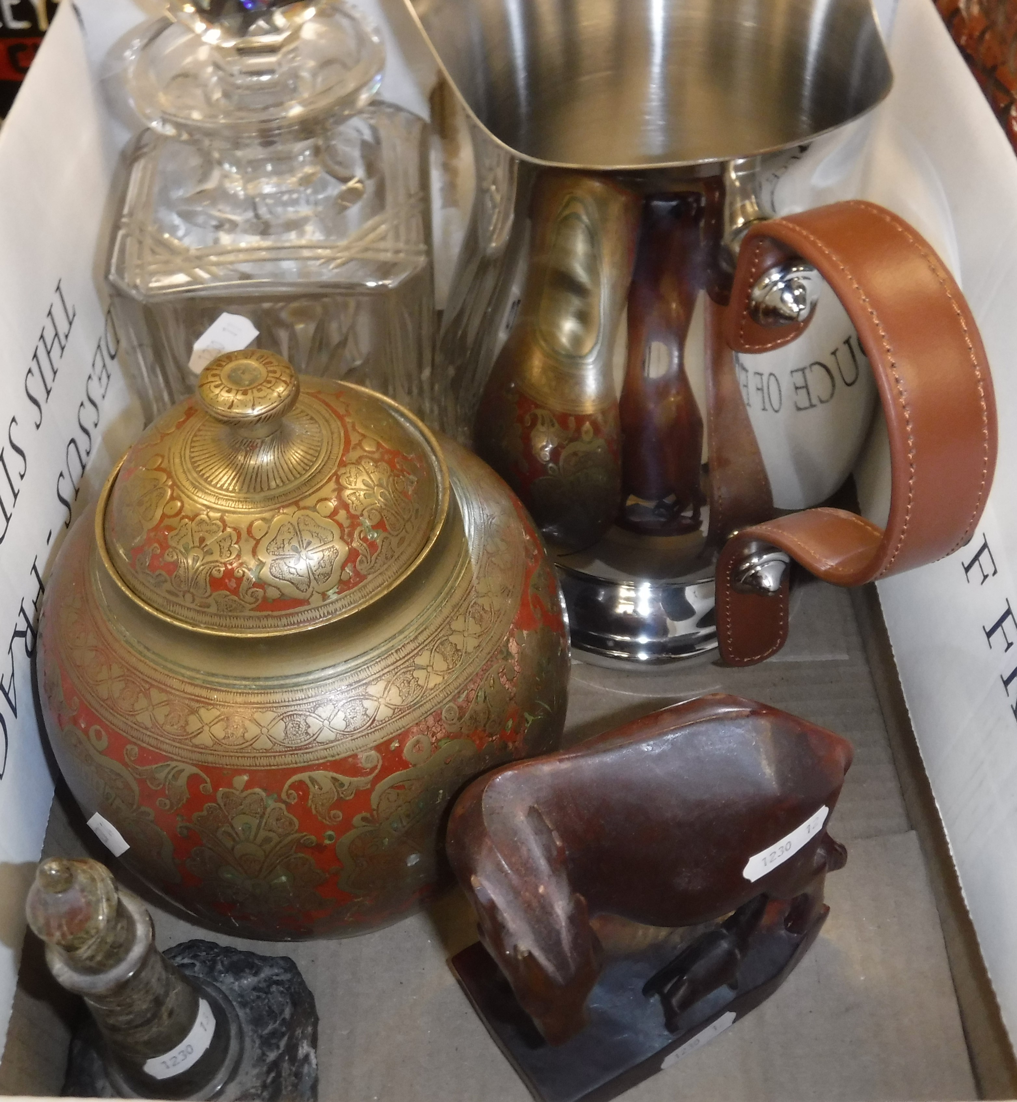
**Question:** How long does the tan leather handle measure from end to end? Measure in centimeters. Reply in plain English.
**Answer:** I make the tan leather handle about 13.6 centimeters.

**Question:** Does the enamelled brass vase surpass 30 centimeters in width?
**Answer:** no

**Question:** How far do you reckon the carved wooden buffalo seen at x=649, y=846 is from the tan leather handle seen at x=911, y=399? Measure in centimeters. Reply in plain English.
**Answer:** Close to 15.5 centimeters.

